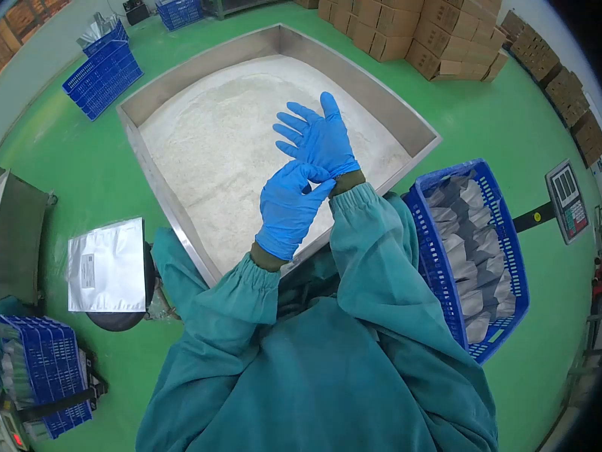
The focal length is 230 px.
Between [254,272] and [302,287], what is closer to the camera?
[254,272]

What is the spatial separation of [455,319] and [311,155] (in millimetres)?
574

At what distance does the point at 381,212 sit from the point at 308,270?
0.251 metres

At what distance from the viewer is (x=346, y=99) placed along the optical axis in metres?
0.741

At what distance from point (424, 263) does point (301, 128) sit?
0.528m

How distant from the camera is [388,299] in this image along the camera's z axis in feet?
0.976

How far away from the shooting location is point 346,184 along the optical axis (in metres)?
0.312

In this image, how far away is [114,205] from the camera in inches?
57.97

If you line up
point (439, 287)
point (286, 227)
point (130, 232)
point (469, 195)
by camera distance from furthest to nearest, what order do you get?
point (469, 195) → point (439, 287) → point (130, 232) → point (286, 227)

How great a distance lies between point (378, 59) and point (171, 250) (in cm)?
211.0

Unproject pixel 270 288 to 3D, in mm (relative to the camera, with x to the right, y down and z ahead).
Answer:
(-41, 85, 305)

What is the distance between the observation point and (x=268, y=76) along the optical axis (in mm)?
678

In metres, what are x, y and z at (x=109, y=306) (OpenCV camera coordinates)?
(-0.501, 0.213, 0.428)

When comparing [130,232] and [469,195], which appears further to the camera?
[469,195]

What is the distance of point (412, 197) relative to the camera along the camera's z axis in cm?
60.9

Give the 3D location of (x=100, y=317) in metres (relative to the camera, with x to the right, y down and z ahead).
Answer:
(-0.563, 0.263, 0.432)

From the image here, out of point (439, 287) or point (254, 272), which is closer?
point (254, 272)

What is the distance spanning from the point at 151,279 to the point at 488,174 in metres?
1.157

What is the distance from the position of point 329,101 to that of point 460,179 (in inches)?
25.79

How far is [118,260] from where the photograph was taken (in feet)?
1.523

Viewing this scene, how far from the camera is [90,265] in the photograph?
447 millimetres

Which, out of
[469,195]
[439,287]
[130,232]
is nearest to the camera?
[130,232]

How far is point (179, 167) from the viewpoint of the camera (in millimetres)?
670
